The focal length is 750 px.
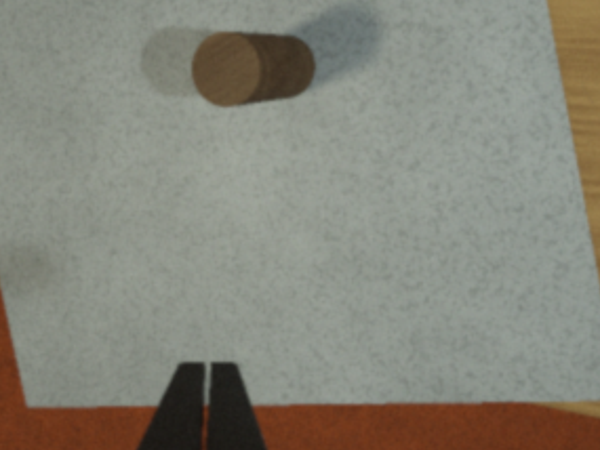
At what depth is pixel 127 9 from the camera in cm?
46.5

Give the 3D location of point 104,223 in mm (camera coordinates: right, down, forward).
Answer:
(-135, 0, 505)

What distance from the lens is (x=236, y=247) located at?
47.2 cm

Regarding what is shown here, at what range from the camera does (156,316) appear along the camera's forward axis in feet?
1.66

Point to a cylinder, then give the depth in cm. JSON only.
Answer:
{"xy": [251, 68], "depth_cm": 35.6}

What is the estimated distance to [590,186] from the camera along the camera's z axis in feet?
1.30

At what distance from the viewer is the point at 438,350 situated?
0.44m

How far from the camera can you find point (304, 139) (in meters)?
0.44

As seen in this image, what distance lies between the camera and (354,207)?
0.44m

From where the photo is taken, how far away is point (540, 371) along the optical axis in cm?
42.4
